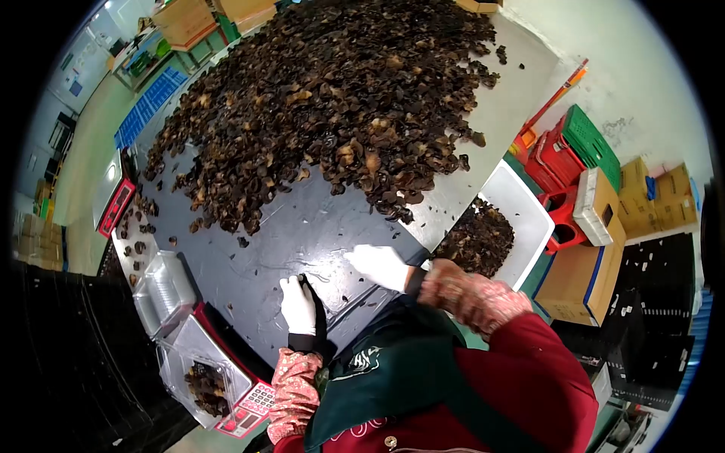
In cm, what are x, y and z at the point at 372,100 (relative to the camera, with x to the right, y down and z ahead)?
(1.6, -35.5, 52.5)

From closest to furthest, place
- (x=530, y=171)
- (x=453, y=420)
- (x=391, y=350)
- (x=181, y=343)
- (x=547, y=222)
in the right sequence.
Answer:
1. (x=453, y=420)
2. (x=391, y=350)
3. (x=181, y=343)
4. (x=547, y=222)
5. (x=530, y=171)

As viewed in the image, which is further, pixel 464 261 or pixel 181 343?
pixel 464 261

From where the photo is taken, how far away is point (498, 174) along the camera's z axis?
33.52 inches

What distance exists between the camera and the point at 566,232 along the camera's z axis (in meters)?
1.879

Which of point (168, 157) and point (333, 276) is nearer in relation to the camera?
point (333, 276)

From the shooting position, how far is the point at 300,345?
409mm

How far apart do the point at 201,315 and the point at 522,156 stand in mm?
2012

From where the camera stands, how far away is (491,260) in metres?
0.917

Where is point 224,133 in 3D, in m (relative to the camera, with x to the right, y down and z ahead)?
(-0.356, -0.259, 0.454)

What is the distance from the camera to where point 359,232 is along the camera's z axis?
21.18 inches

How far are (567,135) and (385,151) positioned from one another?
1.350 m

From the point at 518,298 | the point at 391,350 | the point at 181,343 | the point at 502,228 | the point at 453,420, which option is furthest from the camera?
the point at 502,228

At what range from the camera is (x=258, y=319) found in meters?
0.505

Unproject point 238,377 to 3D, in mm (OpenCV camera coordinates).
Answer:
(-283, 313, 383)

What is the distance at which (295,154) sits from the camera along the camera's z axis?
53.1 cm

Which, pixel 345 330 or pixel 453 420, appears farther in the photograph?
pixel 345 330

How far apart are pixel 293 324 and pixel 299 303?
4.8cm

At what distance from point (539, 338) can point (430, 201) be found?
409mm

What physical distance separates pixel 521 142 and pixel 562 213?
702 mm

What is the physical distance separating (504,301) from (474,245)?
67.2 centimetres

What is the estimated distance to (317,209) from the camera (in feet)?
1.804

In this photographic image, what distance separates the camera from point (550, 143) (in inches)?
44.14
